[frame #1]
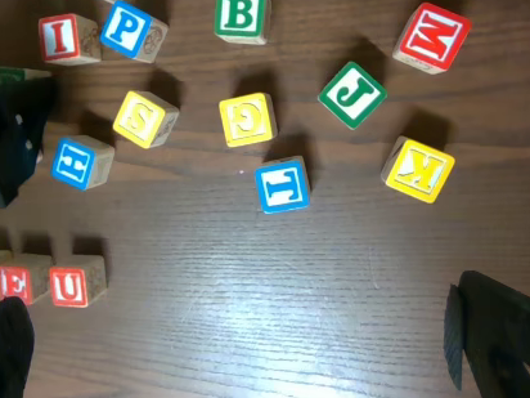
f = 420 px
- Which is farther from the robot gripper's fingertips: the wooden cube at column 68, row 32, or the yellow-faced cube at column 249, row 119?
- The wooden cube
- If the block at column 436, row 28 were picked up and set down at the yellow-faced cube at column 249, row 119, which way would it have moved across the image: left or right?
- Left
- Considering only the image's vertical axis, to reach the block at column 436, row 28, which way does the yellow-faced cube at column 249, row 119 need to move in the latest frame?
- Up
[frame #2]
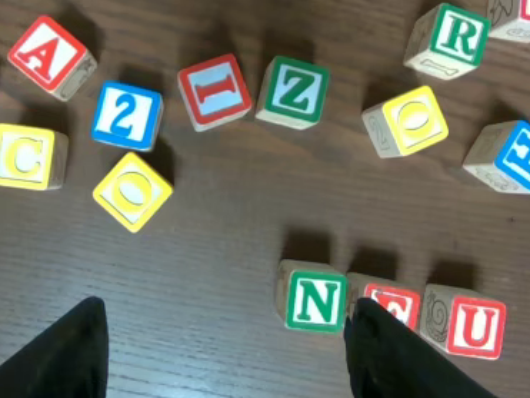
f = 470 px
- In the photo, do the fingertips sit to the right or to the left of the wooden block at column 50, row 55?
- Right
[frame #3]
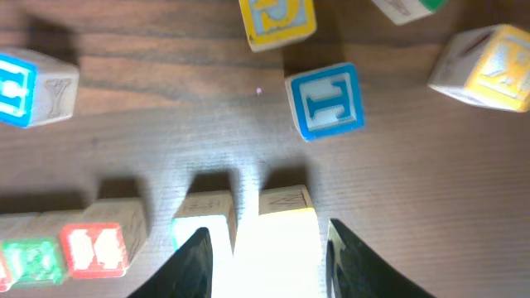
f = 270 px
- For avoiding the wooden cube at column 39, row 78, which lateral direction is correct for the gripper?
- Right
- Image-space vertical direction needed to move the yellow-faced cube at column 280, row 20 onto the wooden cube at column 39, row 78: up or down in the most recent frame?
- Down
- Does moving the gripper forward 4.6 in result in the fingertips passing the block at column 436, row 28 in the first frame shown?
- No
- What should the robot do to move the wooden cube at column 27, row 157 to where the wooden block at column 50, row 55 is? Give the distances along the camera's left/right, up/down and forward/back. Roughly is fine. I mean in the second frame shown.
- Right by 0 in, then up by 2 in, then forward by 0 in
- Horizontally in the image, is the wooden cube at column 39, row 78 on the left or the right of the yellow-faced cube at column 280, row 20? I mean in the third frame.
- Left
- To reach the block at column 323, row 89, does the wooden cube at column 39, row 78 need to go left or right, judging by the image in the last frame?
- Right
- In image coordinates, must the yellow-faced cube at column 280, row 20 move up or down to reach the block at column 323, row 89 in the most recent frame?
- Down
